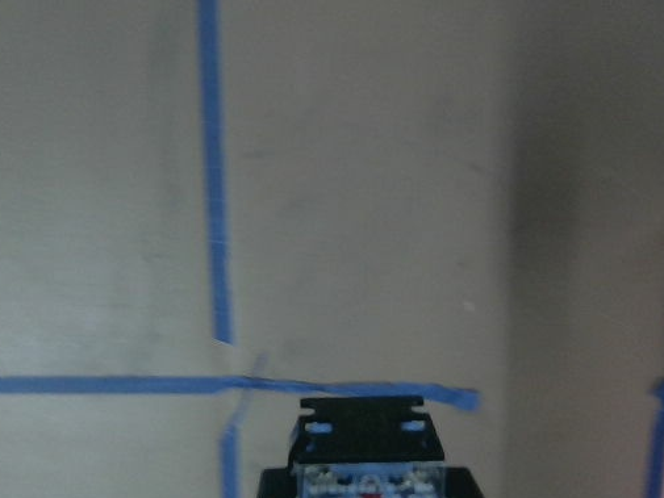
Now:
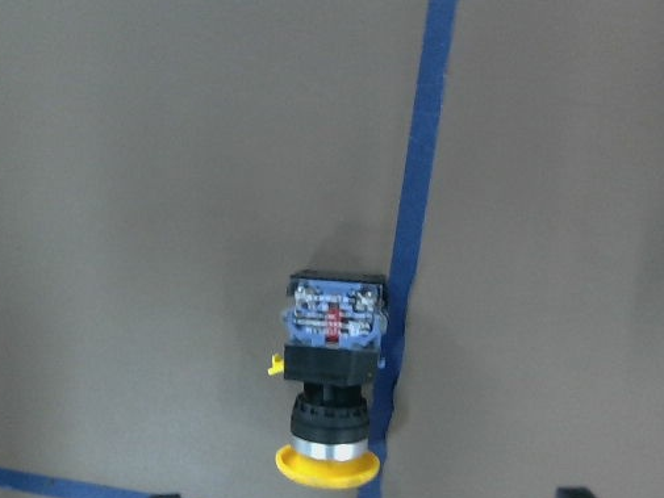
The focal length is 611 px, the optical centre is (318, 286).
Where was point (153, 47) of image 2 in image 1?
out of view
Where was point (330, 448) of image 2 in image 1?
out of view
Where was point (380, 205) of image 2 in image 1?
out of view
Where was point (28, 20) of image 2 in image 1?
out of view
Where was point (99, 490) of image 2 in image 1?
out of view
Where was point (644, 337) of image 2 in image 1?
out of view
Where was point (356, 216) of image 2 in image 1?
out of view
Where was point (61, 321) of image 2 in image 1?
out of view
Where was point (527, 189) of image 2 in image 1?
out of view
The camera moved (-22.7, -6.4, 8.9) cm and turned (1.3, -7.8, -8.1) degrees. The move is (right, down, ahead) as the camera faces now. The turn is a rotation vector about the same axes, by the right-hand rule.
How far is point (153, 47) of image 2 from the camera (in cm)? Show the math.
Same point in image 1: out of view, so can't triangulate
Depth by eye ≈ 22.9 cm
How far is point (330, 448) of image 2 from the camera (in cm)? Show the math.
Same point in image 1: out of view, so can't triangulate
Depth by eye ≈ 21.3 cm
